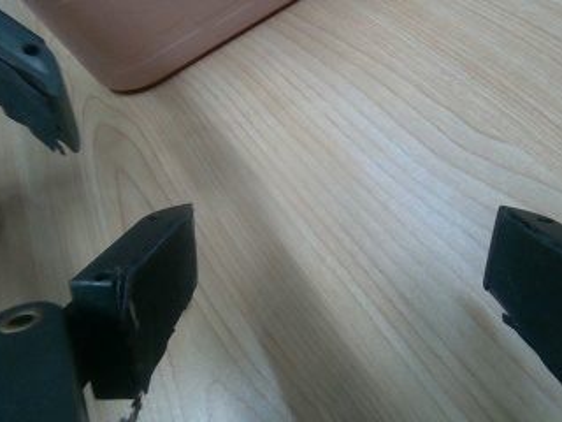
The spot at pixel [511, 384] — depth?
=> ~9.7 cm
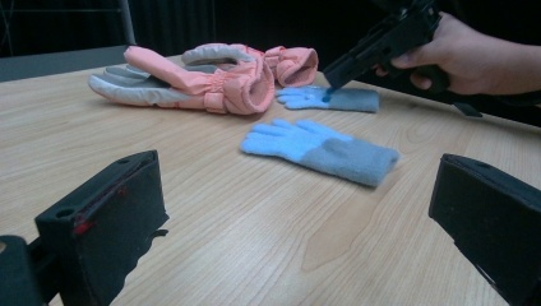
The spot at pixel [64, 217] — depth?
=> ~5.7 cm
